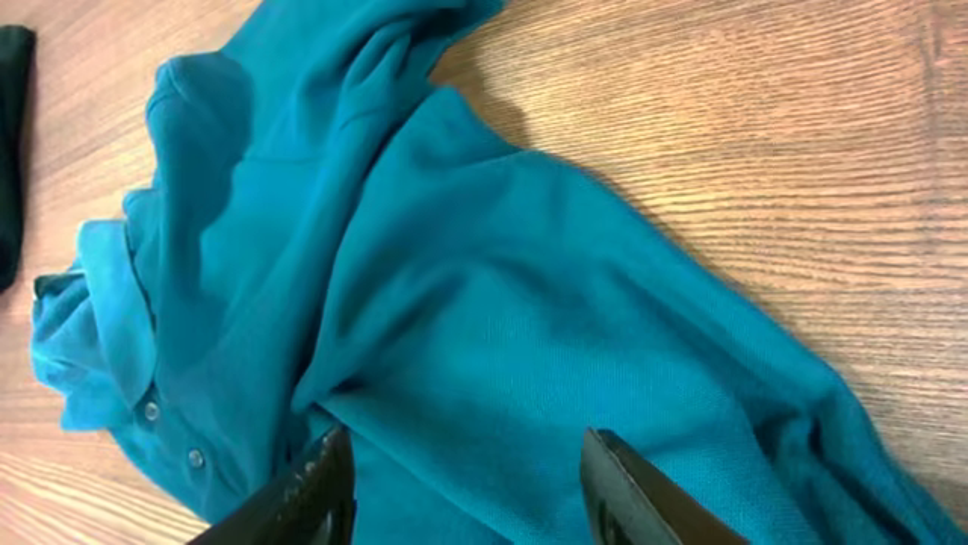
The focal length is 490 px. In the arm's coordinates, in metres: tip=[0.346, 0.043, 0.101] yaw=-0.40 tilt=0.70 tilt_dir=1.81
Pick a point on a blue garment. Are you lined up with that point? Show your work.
Blue garment: at (365, 271)
Spot straight below the gripper: (591, 396)
Error right in the image ≈ -0.088 m
Error up in the image ≈ 0.046 m
Image right, in the arm's axes = (cos(yaw), sin(yaw)) = (cos(-0.40), sin(-0.40)) = (0.921, -0.389)
Image up, in the arm's axes = (-sin(yaw), cos(yaw)) = (0.389, 0.921)
Move = error right × image right + error up × image up = -0.088 × (0.921, -0.389) + 0.046 × (0.389, 0.921) = (-0.063, 0.077) m
Goal = tip + move = (0.346, 0.043) + (-0.063, 0.077) = (0.283, 0.120) m
Distance to move = √((-0.063)² + 0.077²) = 0.099 m
Lined up (within 0.02 m)? 0.099 ≥ 0.02, so no
